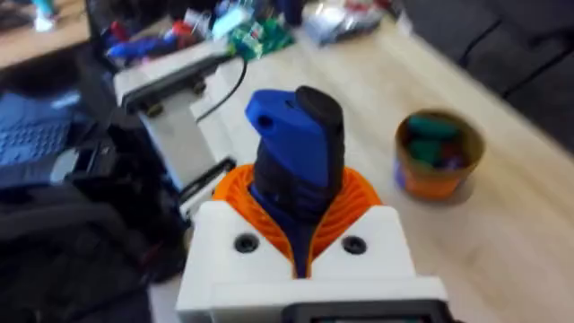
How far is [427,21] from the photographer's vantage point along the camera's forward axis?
2.330m

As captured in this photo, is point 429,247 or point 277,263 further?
point 429,247

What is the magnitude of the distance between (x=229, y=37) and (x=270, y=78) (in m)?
0.229

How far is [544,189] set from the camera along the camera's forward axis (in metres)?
0.577

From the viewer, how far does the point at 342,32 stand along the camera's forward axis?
0.928 meters

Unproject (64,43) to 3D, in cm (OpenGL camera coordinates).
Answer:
(-92.0, 46.1, -132.8)

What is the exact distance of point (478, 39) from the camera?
205.2 centimetres

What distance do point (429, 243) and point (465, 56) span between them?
1882mm

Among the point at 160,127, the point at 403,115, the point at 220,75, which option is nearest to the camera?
the point at 160,127

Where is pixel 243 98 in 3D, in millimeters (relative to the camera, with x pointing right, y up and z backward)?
(-118, 147, -820)

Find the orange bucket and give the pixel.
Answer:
(439, 180)

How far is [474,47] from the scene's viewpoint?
82.04 inches

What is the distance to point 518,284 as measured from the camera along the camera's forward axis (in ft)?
1.593

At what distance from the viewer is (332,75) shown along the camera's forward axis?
0.838m

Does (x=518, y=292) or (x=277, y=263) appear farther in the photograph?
(x=518, y=292)

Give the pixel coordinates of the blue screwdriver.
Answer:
(296, 144)

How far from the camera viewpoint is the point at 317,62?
2.890 feet

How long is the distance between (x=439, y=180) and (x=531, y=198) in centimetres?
18.8

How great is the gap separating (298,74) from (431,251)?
535 millimetres
